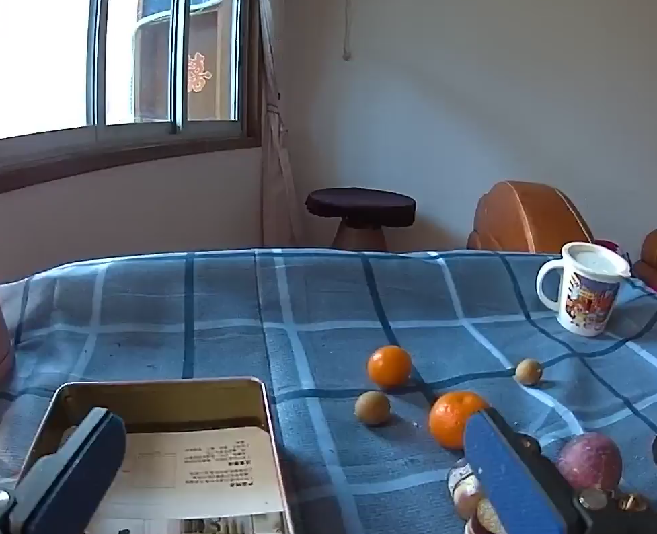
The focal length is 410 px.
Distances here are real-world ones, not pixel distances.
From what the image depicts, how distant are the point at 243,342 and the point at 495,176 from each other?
92.51 inches

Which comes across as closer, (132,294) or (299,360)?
(299,360)

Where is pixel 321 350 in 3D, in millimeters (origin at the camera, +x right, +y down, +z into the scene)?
(-6, 79, 388)

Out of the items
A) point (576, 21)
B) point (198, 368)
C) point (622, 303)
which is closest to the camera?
point (198, 368)

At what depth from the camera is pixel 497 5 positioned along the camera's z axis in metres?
1.995

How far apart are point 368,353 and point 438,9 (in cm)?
248.6

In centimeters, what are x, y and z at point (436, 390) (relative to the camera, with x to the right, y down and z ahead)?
(9.7, 10.8, 34.6)

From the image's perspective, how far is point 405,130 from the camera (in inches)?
95.30

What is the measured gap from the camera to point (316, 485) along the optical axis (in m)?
0.233

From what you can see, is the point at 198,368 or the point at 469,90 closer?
the point at 198,368

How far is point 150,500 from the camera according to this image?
20.4 centimetres

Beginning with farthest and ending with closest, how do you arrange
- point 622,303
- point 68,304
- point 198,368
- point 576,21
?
point 576,21, point 622,303, point 68,304, point 198,368

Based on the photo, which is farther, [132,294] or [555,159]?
[555,159]

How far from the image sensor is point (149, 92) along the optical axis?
1.563 metres

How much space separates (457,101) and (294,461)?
2.460 m

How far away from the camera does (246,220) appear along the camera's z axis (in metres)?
2.365

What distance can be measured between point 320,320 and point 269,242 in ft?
7.150

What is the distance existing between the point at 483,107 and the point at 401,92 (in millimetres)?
511

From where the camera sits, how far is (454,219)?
2501 mm

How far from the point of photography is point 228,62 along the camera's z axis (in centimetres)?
209.9

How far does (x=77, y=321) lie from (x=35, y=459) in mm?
227

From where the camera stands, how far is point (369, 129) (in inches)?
97.49

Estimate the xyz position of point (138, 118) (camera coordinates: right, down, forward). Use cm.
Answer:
(-78.6, -64.5, 152.8)
